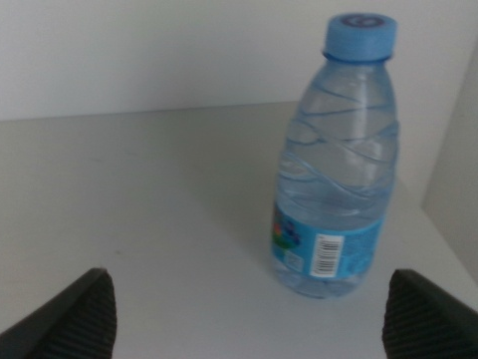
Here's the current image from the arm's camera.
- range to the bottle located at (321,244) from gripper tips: 13.5 centimetres
